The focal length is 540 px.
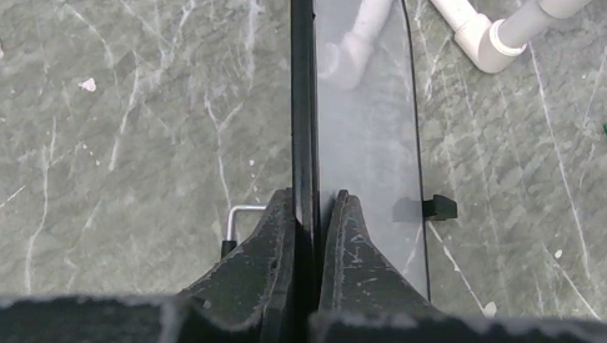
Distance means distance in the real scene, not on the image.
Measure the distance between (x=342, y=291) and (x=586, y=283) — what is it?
0.429 metres

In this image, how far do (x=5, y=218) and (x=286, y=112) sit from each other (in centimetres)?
21.4

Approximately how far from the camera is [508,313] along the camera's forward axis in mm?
421

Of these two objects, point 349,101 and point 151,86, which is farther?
point 151,86

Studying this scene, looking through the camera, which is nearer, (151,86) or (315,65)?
(315,65)

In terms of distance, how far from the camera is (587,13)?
0.501 metres

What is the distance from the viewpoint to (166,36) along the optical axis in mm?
436

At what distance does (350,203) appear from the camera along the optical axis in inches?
5.05

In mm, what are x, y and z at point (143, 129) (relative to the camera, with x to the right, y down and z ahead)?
(-120, -33, 417)

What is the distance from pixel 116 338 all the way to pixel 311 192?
3.48 inches

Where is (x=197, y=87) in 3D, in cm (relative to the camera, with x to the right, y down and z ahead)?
(-8.2, -6.7, 43.0)

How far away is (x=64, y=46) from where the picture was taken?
0.424m

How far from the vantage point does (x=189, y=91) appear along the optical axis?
42.9 centimetres

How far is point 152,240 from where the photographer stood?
0.400 m

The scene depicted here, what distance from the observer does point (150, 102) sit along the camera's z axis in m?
0.422

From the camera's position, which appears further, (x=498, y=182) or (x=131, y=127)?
(x=498, y=182)

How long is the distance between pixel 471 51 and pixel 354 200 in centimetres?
36.3

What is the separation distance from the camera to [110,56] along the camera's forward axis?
0.426m

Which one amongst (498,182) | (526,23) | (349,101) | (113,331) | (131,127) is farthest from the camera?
(498,182)

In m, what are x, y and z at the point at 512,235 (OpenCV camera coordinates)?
(0.174, 0.053, 0.437)

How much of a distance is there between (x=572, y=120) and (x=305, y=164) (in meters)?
0.425

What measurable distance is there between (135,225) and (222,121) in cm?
10.0

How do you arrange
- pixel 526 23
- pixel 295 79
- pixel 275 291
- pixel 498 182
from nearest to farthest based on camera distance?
1. pixel 275 291
2. pixel 295 79
3. pixel 526 23
4. pixel 498 182
